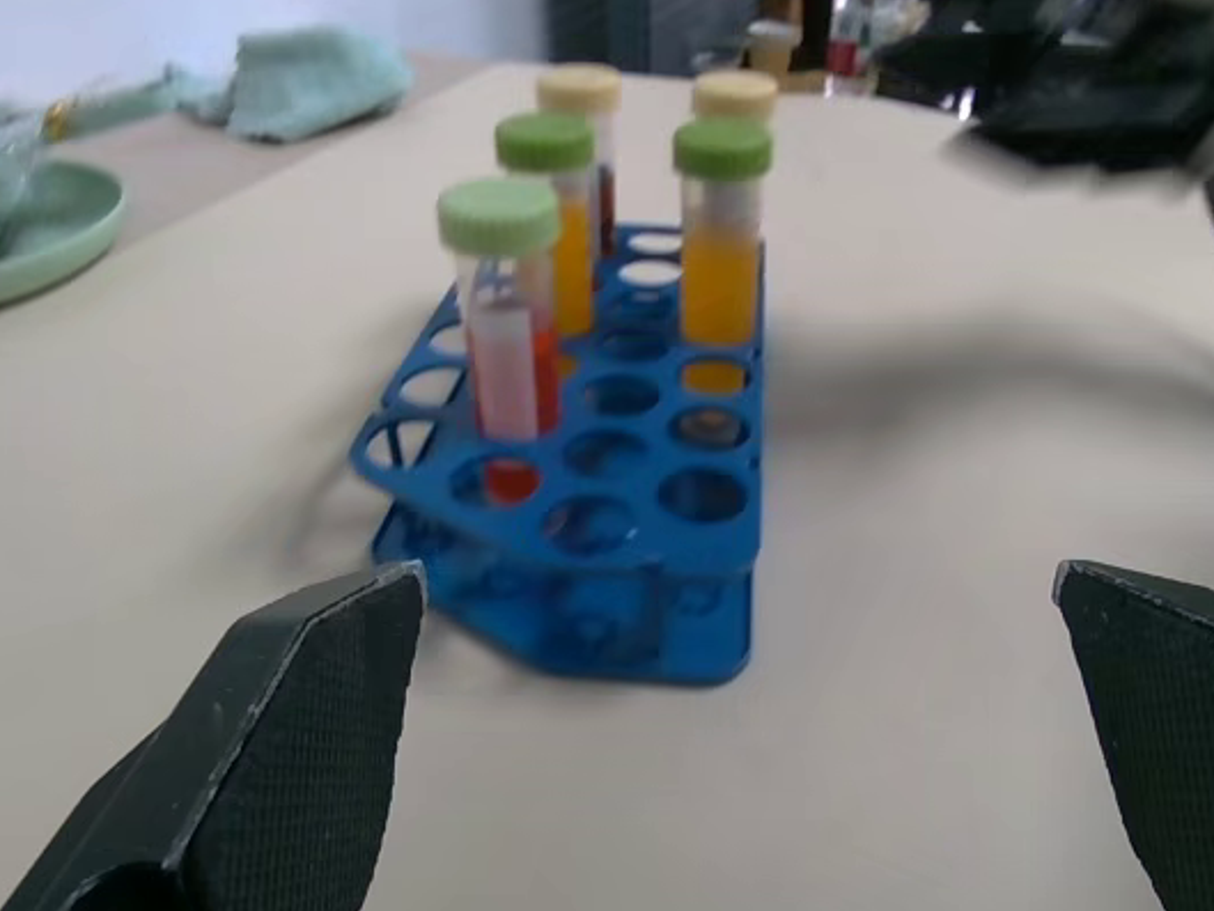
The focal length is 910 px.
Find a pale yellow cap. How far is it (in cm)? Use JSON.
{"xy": [574, 88], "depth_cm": 35.4}
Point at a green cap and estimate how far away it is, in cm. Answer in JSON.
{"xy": [508, 219], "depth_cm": 24.2}
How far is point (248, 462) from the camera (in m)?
0.345
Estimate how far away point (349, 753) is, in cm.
8.0
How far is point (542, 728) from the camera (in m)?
0.250
